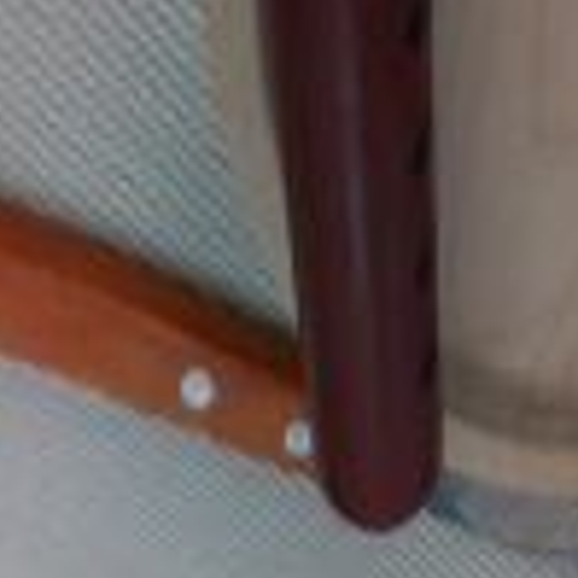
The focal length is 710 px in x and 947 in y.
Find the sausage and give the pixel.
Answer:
(353, 189)

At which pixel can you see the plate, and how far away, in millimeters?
(528,160), 123 millimeters

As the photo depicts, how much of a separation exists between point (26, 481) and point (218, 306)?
0.179ft

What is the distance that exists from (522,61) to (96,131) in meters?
0.077

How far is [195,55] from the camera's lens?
0.426ft

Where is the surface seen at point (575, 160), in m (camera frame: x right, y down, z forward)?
(0.049, -0.016, 0.123)

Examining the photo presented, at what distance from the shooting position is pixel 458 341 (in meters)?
0.133

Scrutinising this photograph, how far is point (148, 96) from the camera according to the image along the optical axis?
13.2cm

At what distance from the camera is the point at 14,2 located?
0.127 meters

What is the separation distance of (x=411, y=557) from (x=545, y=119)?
0.080 meters

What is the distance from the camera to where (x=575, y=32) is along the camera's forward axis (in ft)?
0.381

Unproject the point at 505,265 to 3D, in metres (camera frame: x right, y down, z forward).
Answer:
(0.039, -0.003, 0.129)

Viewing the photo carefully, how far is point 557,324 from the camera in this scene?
132 mm

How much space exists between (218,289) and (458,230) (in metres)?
0.049

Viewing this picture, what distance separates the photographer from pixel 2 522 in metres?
0.161

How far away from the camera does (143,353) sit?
13.7cm
